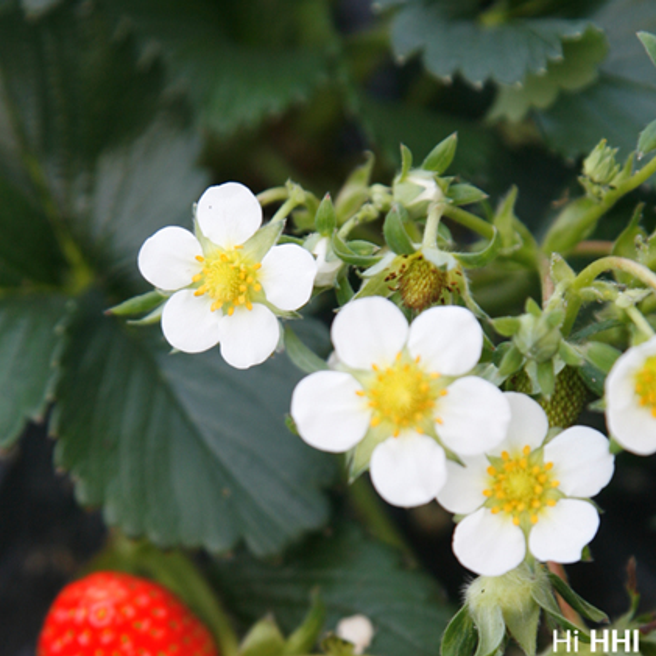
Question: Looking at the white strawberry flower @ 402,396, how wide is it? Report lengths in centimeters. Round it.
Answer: Roughly 3cm.

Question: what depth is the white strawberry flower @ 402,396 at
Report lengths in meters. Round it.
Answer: Roughly 0.14m.

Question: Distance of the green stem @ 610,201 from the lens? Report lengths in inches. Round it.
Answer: Roughly 7in.

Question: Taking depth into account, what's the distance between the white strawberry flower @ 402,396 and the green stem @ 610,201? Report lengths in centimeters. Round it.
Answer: Roughly 5cm.

